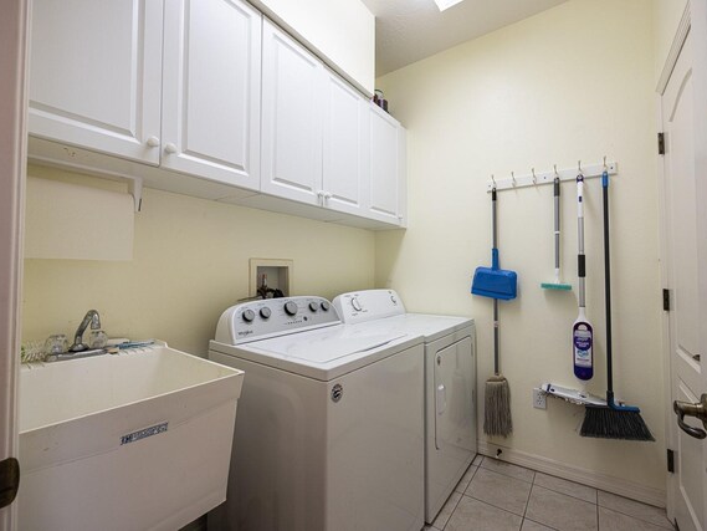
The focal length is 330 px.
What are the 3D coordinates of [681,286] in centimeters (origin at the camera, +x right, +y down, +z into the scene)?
(141, 9, 134)

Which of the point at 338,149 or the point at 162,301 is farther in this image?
the point at 338,149

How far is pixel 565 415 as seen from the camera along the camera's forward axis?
6.06 ft

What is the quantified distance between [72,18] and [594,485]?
2.94m

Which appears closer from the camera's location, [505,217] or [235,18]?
[235,18]

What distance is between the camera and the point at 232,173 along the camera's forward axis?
129 centimetres

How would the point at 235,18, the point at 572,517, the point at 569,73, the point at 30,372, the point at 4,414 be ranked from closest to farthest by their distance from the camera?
the point at 4,414 < the point at 30,372 < the point at 235,18 < the point at 572,517 < the point at 569,73

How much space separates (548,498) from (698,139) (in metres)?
1.83

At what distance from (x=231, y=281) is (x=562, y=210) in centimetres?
189

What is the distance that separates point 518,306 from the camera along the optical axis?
2.01 metres

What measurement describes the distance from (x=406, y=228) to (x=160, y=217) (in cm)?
163

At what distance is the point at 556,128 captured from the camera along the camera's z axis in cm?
191

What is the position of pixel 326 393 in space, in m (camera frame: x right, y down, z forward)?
(-0.08, 0.40, 1.01)

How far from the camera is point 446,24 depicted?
2066 millimetres

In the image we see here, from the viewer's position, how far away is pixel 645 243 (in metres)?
1.65

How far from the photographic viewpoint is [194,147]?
1.18 m

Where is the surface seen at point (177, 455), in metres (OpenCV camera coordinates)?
(-0.43, 0.47, 0.82)

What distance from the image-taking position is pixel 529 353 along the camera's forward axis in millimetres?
1958

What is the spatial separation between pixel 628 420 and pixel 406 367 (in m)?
1.26

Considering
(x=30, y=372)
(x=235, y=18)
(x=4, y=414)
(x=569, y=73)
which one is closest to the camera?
(x=4, y=414)

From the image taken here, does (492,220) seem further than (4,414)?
Yes

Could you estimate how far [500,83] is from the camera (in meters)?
2.11

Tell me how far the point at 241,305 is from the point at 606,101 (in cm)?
222
